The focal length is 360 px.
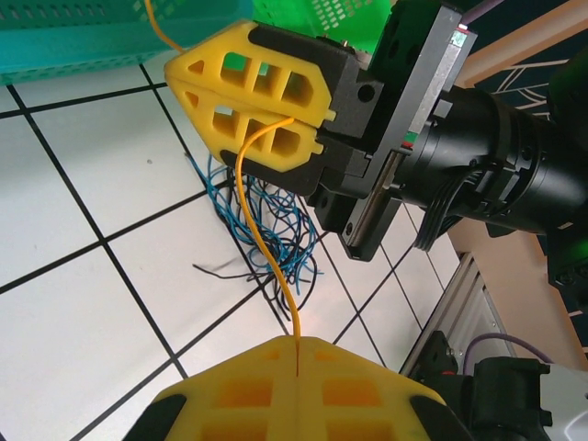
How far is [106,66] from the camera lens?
0.894 ft

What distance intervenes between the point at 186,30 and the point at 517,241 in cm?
62.1

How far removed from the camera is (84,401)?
0.743 ft

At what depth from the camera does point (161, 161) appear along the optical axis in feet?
0.98

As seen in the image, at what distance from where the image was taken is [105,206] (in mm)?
262

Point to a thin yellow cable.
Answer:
(258, 236)

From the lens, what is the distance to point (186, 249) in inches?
11.69

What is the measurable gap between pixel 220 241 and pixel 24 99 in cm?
17.2

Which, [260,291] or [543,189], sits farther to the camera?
[260,291]

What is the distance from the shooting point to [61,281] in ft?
0.77

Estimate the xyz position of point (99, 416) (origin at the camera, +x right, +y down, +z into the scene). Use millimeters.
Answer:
(-123, 124, 230)

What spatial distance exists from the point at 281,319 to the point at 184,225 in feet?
0.42

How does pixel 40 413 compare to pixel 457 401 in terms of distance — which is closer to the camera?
pixel 40 413

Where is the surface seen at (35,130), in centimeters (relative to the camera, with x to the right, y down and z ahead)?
(-17.3, -6.2, 24.3)

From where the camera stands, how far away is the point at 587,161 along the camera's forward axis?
0.15 metres

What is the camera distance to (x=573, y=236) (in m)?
0.17

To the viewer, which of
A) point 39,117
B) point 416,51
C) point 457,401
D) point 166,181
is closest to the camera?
point 416,51

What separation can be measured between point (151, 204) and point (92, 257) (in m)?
0.06
